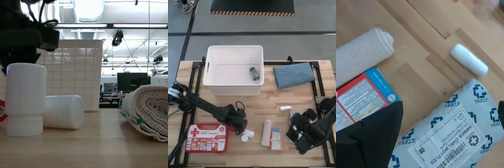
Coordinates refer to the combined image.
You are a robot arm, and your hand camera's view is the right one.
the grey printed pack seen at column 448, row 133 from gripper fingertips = 126 millimeters
